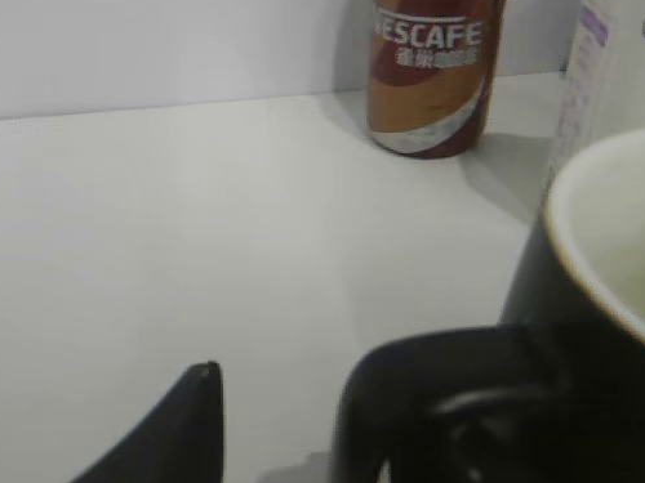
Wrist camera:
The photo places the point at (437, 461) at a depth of 3.4 inches.
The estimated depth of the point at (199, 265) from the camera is 9.0 inches.
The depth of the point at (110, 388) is 7.2 inches.
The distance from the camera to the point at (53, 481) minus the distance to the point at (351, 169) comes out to -5.2 inches.
